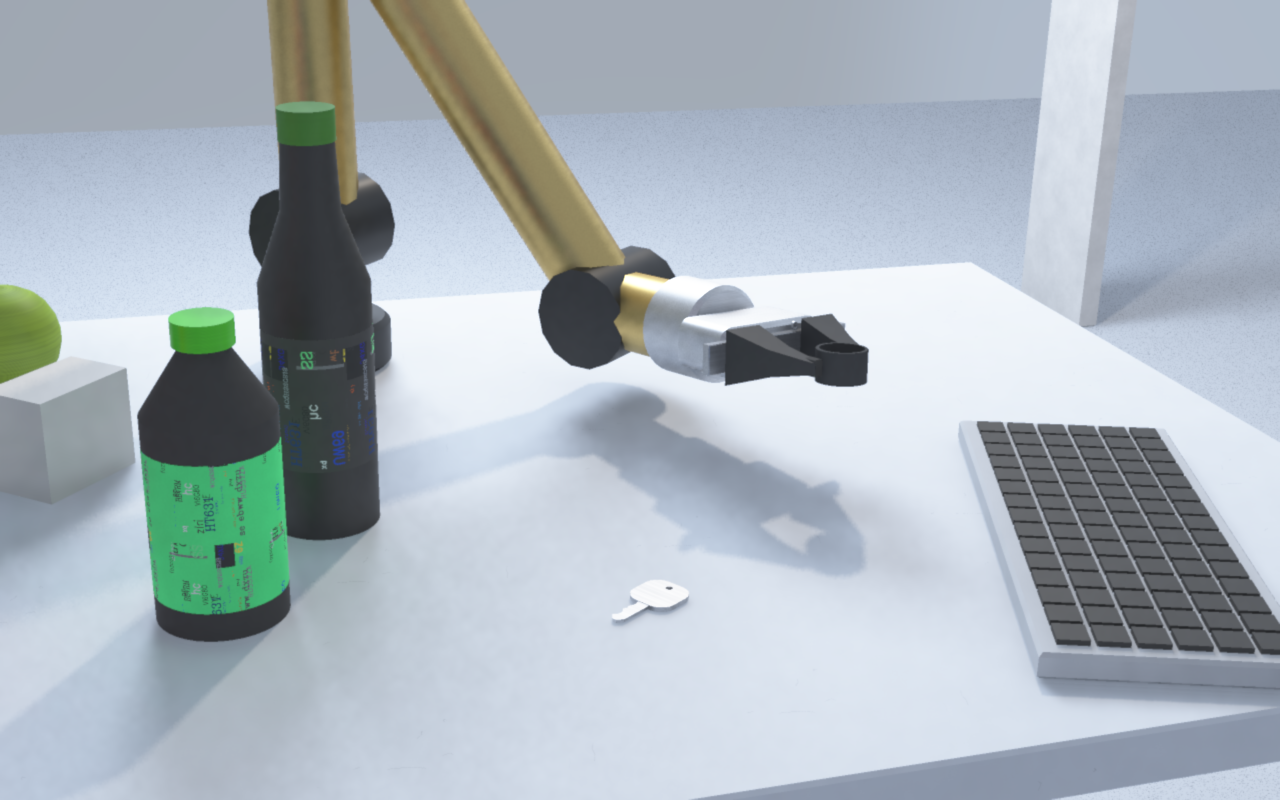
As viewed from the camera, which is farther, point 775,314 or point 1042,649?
point 775,314

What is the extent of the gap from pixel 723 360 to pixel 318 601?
275 millimetres

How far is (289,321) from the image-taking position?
85.0 cm

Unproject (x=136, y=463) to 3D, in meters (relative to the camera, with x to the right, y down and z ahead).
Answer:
(-0.303, 0.038, 0.987)

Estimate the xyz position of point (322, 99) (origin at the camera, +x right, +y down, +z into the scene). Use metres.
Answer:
(-0.208, -0.197, 1.075)

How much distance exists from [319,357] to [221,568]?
13.4cm

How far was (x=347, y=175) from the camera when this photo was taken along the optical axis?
1.10 metres

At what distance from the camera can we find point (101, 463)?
3.154ft

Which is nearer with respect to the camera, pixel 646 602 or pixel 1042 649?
pixel 1042 649

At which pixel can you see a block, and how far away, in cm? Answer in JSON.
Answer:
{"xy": [64, 428], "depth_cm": 92.9}

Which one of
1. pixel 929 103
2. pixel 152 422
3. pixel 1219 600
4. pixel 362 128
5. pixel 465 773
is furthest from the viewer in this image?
pixel 929 103

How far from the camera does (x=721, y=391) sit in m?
1.12

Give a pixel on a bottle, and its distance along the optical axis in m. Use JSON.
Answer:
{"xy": [213, 487], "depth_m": 0.760}

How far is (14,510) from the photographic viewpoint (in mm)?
921

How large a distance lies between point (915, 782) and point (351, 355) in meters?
0.37

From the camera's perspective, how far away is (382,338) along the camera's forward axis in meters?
1.14

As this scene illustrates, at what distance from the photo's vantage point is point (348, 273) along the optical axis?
855 mm

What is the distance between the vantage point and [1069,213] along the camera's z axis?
11.283ft

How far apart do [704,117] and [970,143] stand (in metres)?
0.90
